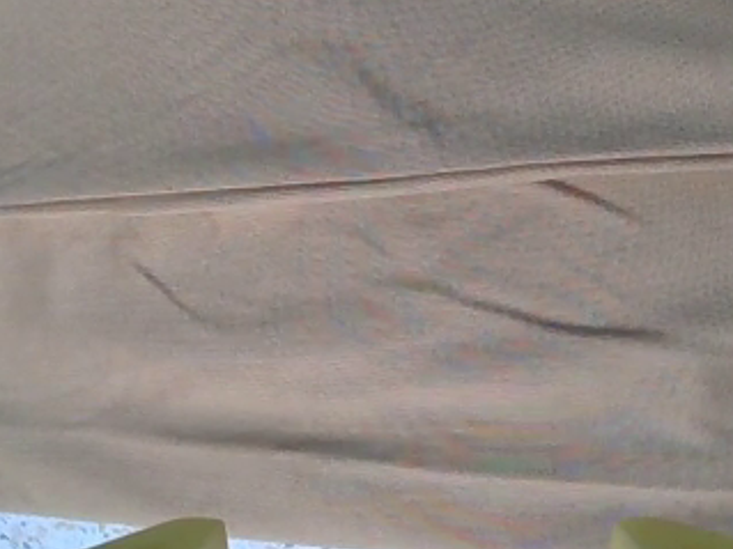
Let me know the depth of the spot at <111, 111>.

204 mm, roughly.

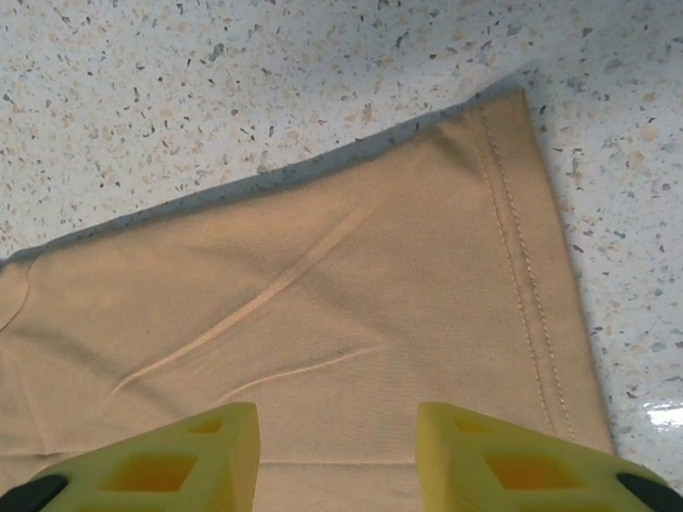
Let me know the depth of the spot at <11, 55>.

190 mm, roughly.

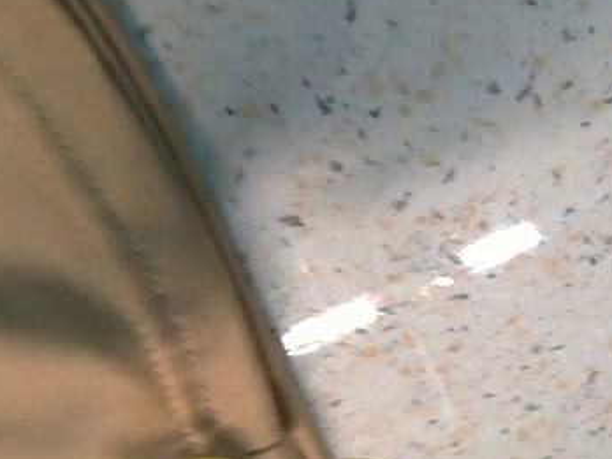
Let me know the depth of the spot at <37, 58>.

118 mm, roughly.

